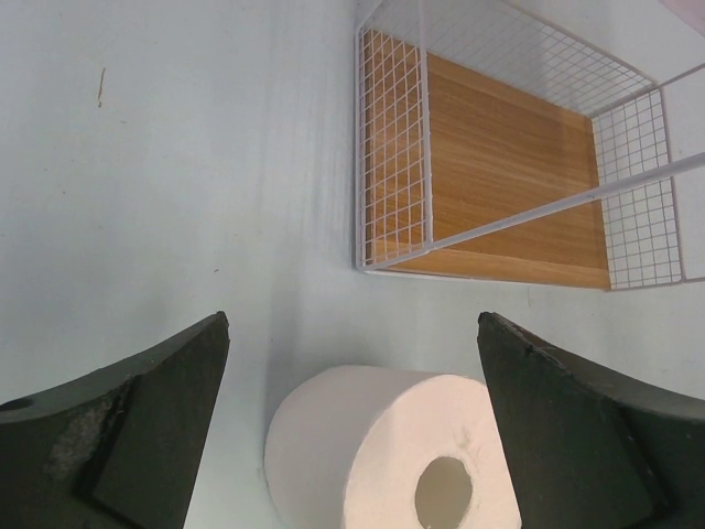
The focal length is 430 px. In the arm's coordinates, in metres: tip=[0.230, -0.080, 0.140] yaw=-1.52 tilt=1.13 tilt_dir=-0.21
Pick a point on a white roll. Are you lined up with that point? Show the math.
White roll: pixel (376, 446)
Going straight down, the gripper lands at: (247, 331)
Gap right in the image ≈ 0.032 m
Gap up in the image ≈ -0.053 m
Image right, in the arm's axes = (cos(yaw), sin(yaw)) = (cos(-1.52), sin(-1.52)) = (0.051, -0.999)
Image up, in the arm's axes = (-sin(yaw), cos(yaw)) = (0.999, 0.051)
Move = gap right · image right + gap up · image up = 0.032 · (0.051, -0.999) + (-0.053) · (0.999, 0.051) = (-0.051, -0.035) m
Target = tip + move = (0.230, -0.080) + (-0.051, -0.035) = (0.179, -0.115) m
Distance to move = √((-0.051)² + (-0.035)²) = 0.062 m
Lined up (within 0.02 m)? 0.062 ≥ 0.02, so no
